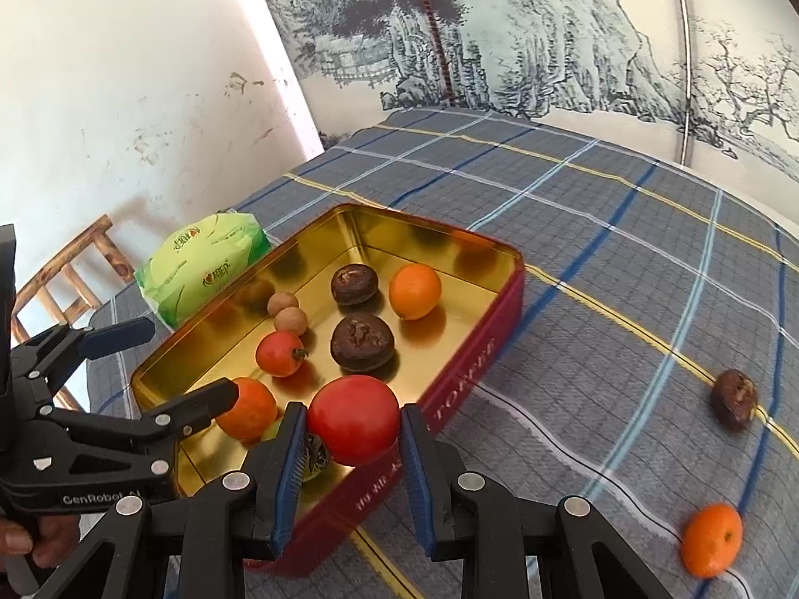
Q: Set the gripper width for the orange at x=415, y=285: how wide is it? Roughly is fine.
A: 36 mm
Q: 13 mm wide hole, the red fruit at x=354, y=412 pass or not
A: no
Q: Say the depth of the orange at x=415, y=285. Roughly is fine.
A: 237 mm
